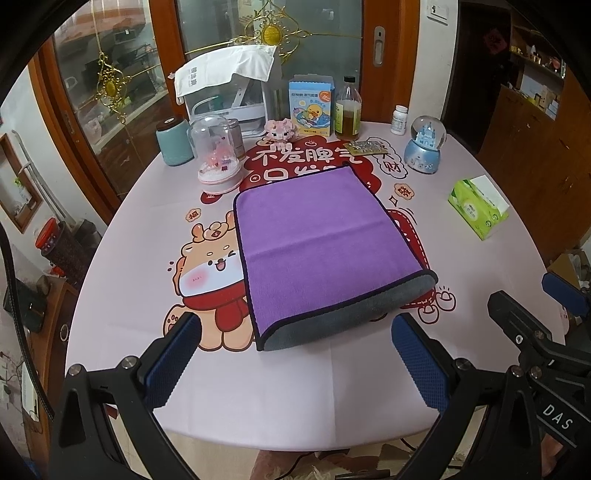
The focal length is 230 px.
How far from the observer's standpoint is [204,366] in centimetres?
27.6

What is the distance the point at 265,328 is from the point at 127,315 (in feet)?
0.86

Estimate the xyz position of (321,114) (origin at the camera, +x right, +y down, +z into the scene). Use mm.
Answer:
(81, -393, 571)

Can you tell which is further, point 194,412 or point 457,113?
point 457,113

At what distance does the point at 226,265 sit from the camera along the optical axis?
14.71 inches

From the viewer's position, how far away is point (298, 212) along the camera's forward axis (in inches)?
16.93

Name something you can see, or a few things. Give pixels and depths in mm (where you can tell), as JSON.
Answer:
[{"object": "table", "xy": [281, 388], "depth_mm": 258}, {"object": "snow globe", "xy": [424, 146], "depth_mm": 460}, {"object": "glass dome", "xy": [218, 163]}, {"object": "purple towel", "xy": [318, 236], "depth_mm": 394}, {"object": "green tissue box", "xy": [478, 207], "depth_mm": 357}, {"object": "bottle", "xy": [348, 111], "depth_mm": 526}]

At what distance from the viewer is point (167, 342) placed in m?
0.08

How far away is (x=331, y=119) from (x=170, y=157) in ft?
1.62

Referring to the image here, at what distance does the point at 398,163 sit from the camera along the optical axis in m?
0.54

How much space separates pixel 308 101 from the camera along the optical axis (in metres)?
0.55

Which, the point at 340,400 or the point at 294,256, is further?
the point at 294,256

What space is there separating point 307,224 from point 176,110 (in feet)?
2.07

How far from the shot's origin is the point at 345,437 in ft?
0.69

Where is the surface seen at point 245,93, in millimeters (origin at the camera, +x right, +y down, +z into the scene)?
(-138, -445, 525)

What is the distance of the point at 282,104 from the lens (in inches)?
26.68

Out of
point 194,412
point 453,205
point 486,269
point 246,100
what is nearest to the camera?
point 194,412

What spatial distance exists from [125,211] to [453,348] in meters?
0.78
